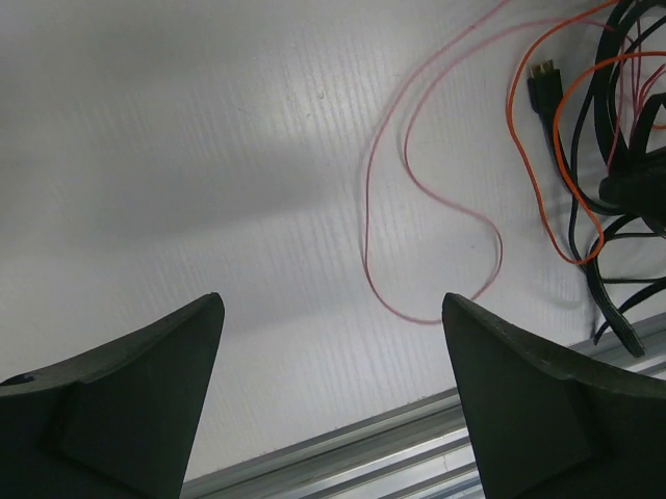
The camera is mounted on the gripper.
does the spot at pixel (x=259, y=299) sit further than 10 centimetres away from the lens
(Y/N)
Y.
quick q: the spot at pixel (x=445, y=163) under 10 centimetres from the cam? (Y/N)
N.
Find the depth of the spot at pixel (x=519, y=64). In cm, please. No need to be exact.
21 centimetres.
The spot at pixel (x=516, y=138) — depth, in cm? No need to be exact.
23 centimetres.
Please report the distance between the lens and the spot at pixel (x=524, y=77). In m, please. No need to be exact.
0.22 metres.
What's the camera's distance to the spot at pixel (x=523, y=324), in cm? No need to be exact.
28 centimetres.
